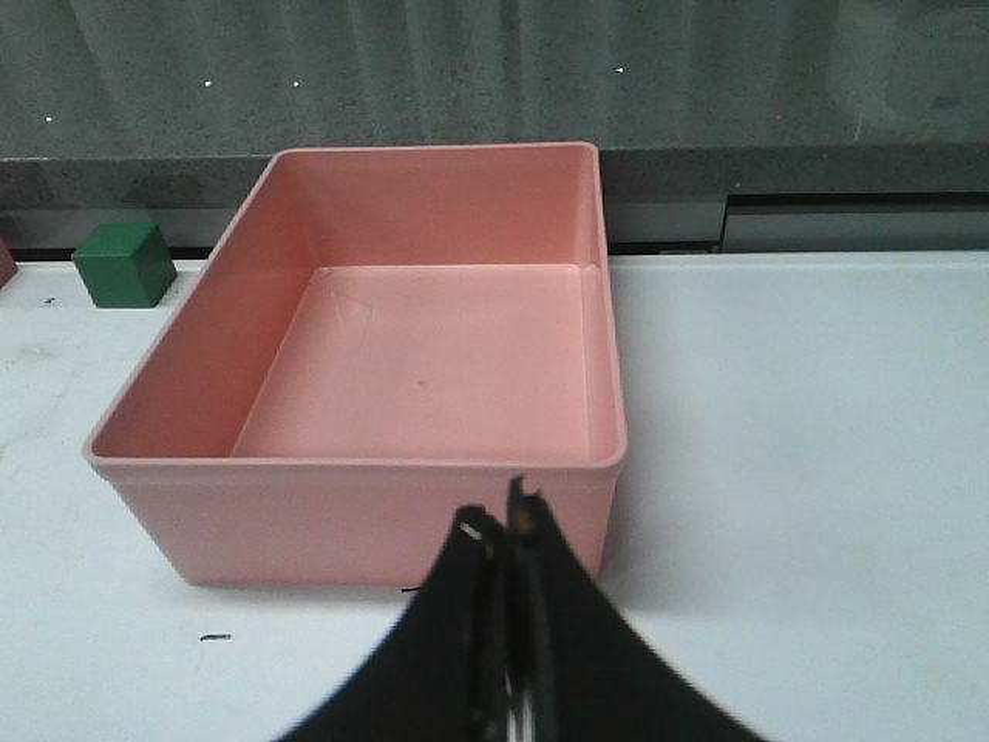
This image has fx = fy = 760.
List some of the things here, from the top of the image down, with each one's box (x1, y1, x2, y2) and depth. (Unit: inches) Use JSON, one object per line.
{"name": "pink plastic bin", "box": [85, 144, 626, 584], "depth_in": 21.5}
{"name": "green block", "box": [73, 223, 176, 308], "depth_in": 22.7}

